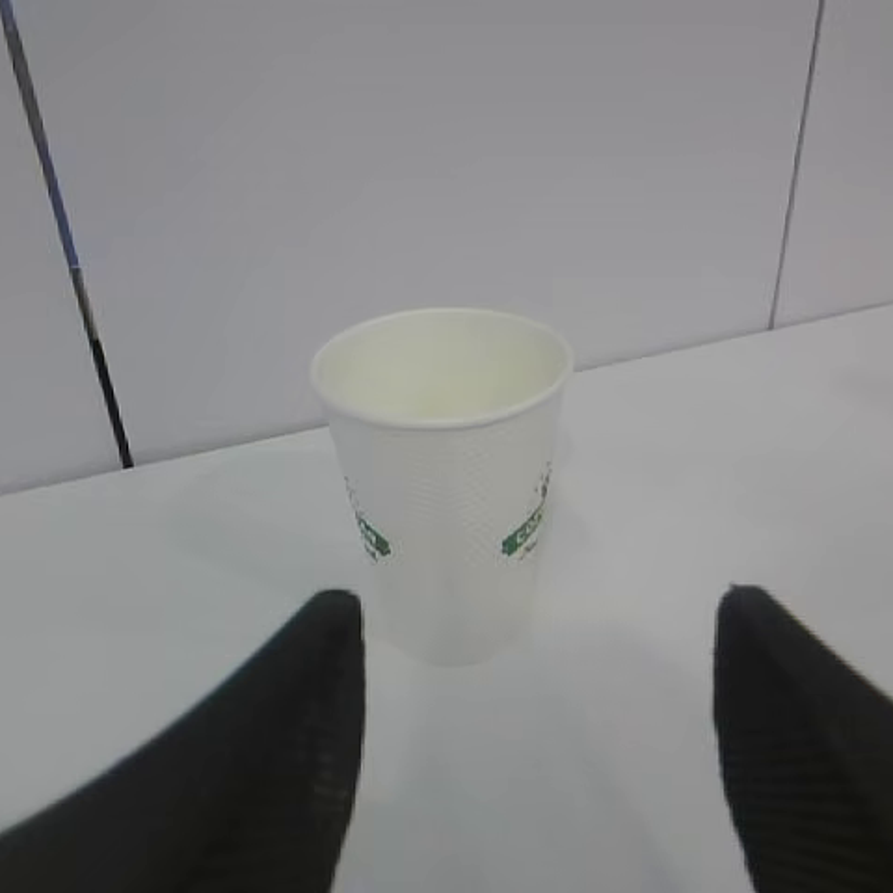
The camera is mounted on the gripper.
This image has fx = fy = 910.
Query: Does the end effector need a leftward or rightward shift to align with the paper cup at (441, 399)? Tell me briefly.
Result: It's left for the paper cup.
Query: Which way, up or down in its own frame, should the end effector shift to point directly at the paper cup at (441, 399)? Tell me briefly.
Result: Shift down.
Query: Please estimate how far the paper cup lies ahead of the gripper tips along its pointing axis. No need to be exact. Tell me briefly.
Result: 26cm or so.
